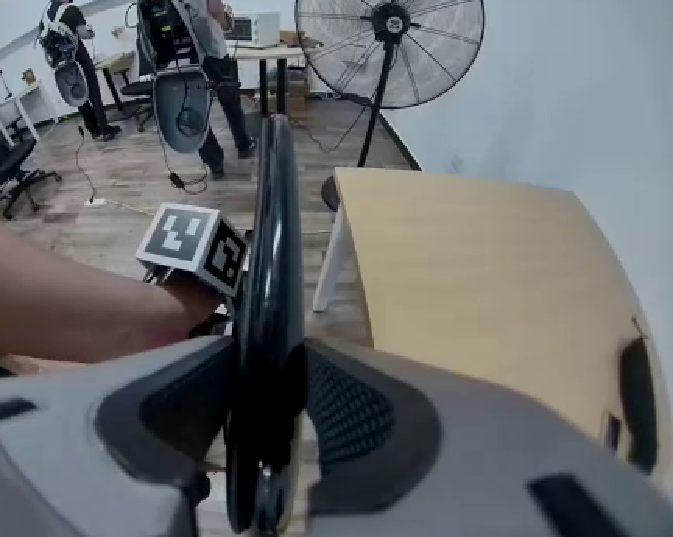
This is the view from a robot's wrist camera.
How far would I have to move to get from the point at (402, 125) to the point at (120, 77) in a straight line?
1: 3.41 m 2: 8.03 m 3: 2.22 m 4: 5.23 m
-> 1
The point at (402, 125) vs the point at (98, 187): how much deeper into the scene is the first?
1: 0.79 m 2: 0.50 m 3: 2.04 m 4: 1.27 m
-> 1
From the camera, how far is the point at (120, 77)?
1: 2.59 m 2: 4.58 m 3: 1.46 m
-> 3
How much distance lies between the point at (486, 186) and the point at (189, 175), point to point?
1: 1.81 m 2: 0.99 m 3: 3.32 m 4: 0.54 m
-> 1
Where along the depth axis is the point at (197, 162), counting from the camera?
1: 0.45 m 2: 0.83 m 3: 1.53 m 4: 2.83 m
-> 3
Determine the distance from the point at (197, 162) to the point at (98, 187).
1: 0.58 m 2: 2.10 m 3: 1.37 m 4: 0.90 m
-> 4
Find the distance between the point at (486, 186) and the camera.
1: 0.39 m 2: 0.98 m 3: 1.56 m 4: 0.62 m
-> 4
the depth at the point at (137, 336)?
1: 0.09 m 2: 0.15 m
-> 2
